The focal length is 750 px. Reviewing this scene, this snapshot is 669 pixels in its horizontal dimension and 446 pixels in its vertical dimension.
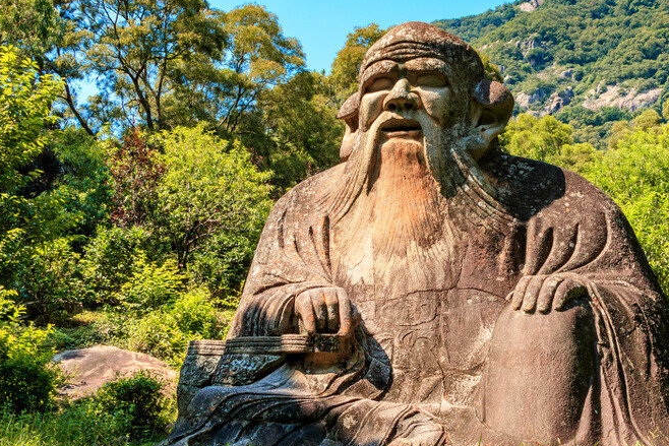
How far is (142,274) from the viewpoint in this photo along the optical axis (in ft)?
45.5

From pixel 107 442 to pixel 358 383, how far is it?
117 inches

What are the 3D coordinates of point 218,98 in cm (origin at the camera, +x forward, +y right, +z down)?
(2547, -378, -415)

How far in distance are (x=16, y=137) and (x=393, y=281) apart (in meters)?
4.55

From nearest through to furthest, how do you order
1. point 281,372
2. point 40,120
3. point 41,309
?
point 281,372 → point 40,120 → point 41,309

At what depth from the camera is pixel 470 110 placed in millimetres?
5802

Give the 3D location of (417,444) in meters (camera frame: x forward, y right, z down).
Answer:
(4.72, 0.52, 1.38)

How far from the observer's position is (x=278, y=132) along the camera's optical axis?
86.2ft

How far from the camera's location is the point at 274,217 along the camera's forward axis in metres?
6.45

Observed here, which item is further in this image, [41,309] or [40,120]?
[41,309]

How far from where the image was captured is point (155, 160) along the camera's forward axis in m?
17.6

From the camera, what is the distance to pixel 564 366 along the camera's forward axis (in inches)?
177

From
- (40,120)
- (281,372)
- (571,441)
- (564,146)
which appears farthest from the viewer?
(564,146)

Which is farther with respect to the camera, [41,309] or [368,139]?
[41,309]

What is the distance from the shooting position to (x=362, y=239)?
19.4 ft

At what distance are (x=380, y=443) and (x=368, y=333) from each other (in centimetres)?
95

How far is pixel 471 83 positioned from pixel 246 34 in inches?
843

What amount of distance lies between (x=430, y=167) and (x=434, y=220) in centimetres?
41

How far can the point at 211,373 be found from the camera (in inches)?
225

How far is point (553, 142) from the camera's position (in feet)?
112

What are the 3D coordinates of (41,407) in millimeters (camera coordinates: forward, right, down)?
(8540, -3069, 1953)

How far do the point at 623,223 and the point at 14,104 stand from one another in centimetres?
610

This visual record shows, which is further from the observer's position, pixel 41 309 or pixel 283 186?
pixel 283 186
